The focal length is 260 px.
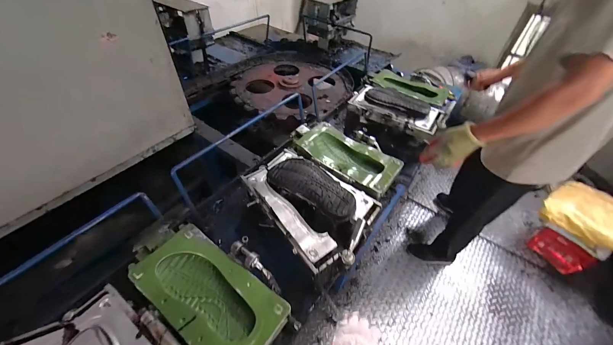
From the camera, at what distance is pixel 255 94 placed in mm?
1402

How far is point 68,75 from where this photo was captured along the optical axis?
0.79 m

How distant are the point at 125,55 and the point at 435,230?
5.751 ft

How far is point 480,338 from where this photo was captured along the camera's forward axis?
1174 millimetres

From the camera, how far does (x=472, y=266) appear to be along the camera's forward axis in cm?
141.2

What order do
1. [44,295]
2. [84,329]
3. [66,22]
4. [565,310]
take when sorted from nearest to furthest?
[84,329]
[66,22]
[44,295]
[565,310]

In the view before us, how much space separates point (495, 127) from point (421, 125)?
0.24 metres

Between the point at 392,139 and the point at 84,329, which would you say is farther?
the point at 392,139

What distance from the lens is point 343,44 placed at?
1.89m

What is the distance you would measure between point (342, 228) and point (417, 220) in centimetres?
102.4

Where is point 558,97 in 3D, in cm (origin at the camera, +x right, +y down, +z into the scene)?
(67.7, -20.0, 69.3)

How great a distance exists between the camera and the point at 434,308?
1.26 meters

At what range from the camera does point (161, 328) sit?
49.5 centimetres

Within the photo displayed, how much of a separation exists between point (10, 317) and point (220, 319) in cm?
105.8

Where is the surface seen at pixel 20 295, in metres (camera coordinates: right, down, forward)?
(-1.137, 0.489, 1.026)

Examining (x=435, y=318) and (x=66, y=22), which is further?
(x=435, y=318)

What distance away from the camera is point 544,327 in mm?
1228

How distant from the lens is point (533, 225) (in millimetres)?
1651

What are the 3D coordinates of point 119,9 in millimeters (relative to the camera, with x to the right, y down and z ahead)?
(-635, -553, 876)

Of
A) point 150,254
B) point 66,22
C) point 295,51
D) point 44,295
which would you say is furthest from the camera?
point 295,51

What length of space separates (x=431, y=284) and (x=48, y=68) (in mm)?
1747

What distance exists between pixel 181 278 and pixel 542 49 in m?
1.20

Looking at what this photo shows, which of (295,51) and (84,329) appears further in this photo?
(295,51)
